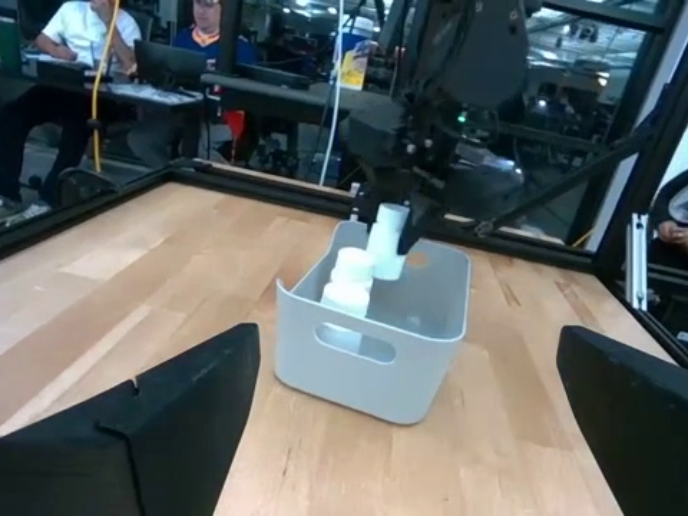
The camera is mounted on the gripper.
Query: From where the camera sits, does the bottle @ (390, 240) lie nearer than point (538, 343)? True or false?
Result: True
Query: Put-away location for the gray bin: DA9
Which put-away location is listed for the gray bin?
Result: DA9
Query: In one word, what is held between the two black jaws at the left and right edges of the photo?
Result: Nothing
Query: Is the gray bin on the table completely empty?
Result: No, it has white items inside
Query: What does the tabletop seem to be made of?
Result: Light-colored wood
